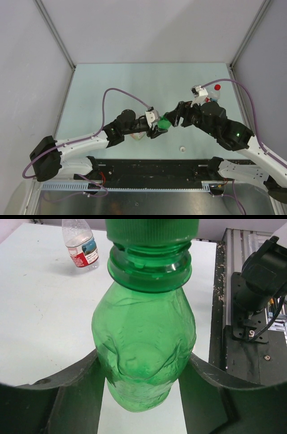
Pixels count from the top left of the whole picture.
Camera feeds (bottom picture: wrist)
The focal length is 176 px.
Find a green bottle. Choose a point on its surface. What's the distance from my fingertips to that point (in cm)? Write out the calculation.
Where the fingertips would meet: at (142, 348), depth ≈ 14.9 cm
Green bottle: at (143, 322), depth ≈ 8.0 cm
Ahead = object depth - fingertip depth = 8.0 - 14.9 = -6.9 cm
Right of the fingertips ≈ 0.1 cm
Down from the fingertips ≈ -2.0 cm
Distance = √(ahead² + right² + down²) = √((-6.9)² + 0.1² + (-2.0)²) = 7.2 cm
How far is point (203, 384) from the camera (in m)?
0.08
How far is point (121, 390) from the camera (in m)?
0.11
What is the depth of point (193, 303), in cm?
42.3
